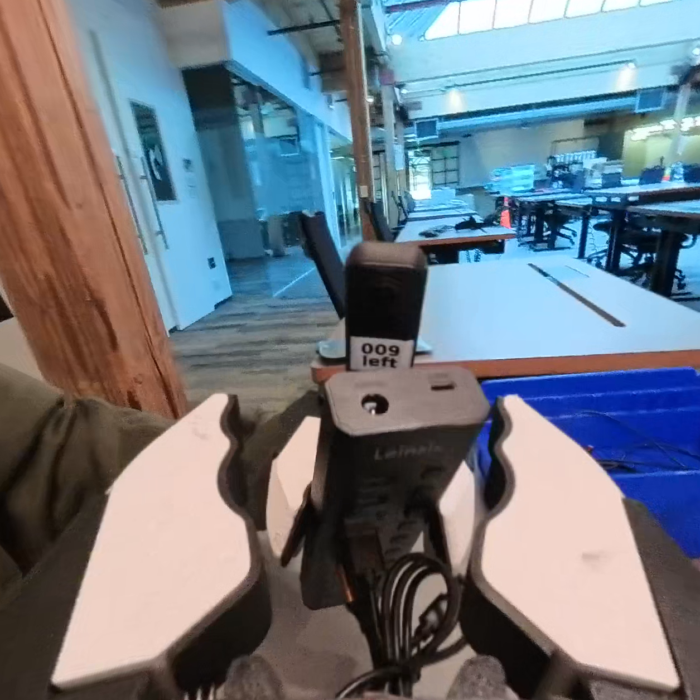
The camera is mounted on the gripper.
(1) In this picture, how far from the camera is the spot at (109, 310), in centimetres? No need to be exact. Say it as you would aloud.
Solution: Eighty-one centimetres
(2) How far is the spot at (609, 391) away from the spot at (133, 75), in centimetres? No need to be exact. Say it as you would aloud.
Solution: Five hundred four centimetres
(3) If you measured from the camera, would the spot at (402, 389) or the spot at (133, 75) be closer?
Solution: The spot at (402, 389)
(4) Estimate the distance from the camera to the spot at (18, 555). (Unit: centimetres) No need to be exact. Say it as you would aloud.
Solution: Thirty-five centimetres
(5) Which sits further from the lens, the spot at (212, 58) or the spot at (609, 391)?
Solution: The spot at (212, 58)
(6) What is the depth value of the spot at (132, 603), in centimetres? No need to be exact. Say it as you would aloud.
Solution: Six centimetres
